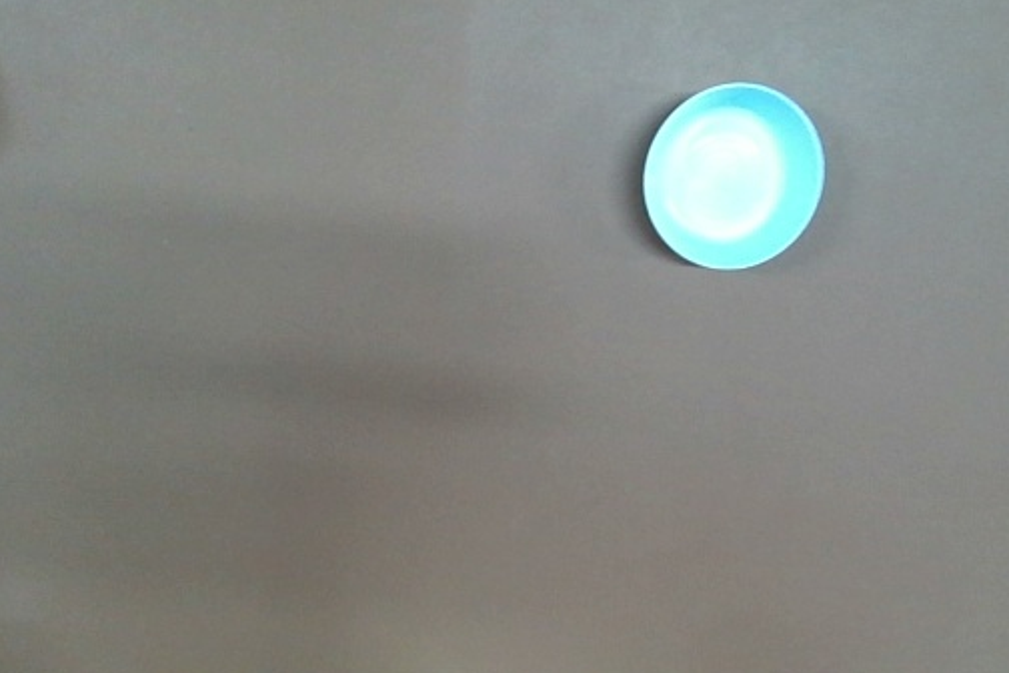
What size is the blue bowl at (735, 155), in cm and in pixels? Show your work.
True size ≈ 12.3 cm
Edges: (650, 218), (816, 134)
Size in the image = √((816 - 650)² + (218 - 134)²) = 186 px
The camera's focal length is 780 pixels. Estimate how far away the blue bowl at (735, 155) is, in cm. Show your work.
Depth = focal length · true size / size in the image = 780 · 12.3 / 186 = 51.6 cm
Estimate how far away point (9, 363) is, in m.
0.61
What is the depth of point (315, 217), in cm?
57.0
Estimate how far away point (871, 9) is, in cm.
51.8
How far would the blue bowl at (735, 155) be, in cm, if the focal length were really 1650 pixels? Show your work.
Depth = focal length · true size / size in the image = 1650 · 12.3 / 186 = 109.1 cm
